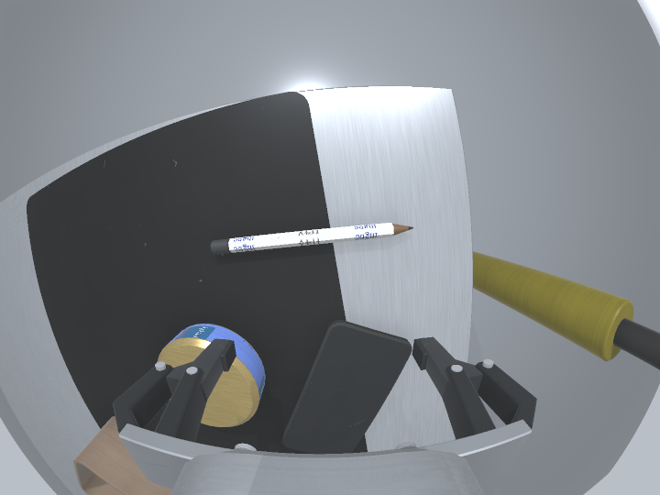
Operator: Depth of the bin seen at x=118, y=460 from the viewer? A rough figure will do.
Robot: Roughly 16 centimeters.
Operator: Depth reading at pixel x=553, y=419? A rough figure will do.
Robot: Roughly 108 centimeters.
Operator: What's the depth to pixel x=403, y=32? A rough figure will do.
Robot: Roughly 78 centimeters.
